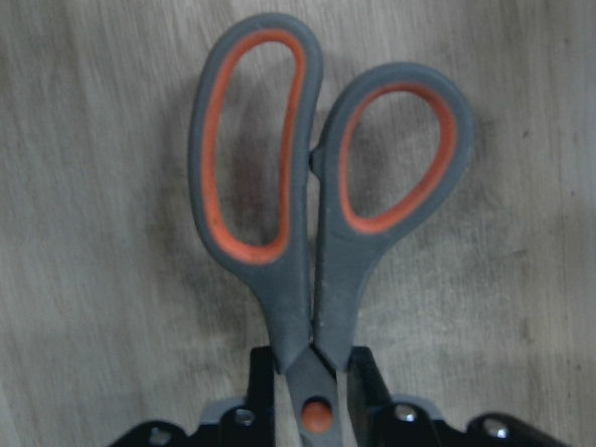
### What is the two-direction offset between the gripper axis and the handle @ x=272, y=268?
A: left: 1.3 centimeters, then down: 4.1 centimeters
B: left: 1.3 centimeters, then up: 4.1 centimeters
B

